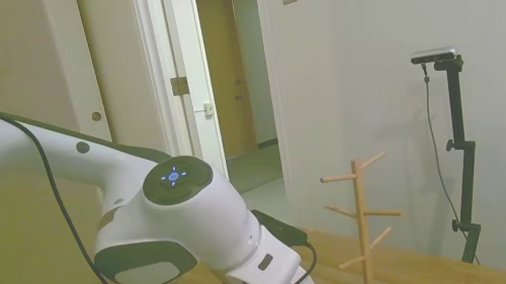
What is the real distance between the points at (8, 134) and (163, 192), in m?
0.166
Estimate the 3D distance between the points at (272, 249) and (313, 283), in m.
0.074
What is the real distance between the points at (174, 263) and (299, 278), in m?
0.155
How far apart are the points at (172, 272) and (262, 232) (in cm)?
11.8
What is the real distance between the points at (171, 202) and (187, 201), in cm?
1.5
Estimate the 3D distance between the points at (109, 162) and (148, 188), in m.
0.113
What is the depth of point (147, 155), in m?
0.510
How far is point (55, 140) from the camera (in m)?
0.439
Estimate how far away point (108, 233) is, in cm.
42.7
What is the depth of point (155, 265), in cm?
41.9
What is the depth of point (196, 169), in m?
0.412
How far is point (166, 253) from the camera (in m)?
0.417
